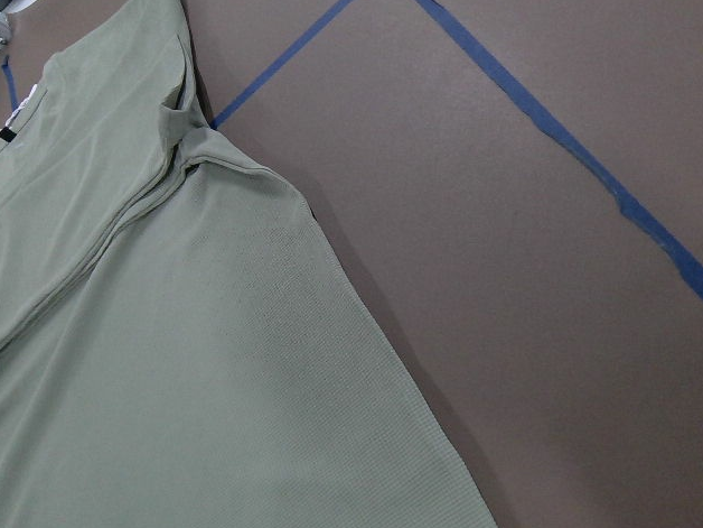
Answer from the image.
Operator: Is point column 307, row 426 in excess of 28 inches from the lens? Write 1 for yes and 0 for no.
Robot: 0
Operator: How far apart are point column 12, row 206 and point column 247, row 230 in real space, point to point? Give it in inches. Just the number.
Robot: 12.6
Operator: Find the depth of point column 247, row 230. Give it in inches. Just the number.
Robot: 14.5
